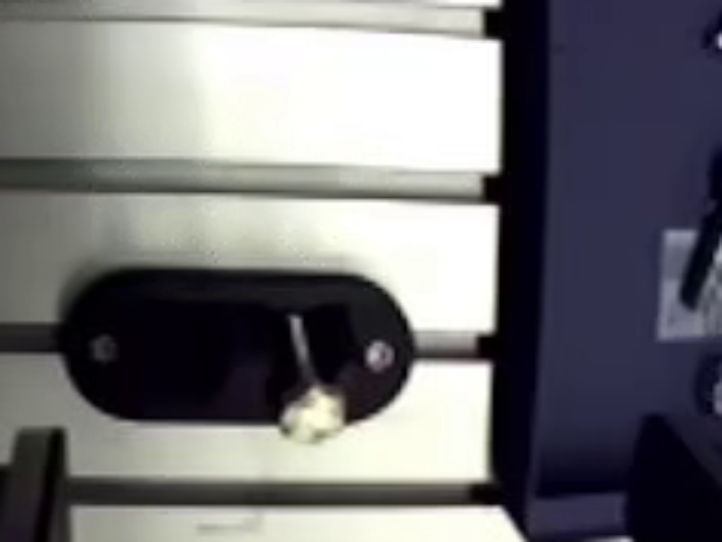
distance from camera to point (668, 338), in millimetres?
372 millimetres
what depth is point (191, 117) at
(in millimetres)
334 millimetres
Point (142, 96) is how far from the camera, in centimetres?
33.0 centimetres
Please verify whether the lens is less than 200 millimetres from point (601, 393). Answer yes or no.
no
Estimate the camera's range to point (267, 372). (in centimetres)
33.0 centimetres
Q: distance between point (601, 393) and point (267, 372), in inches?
4.4 inches
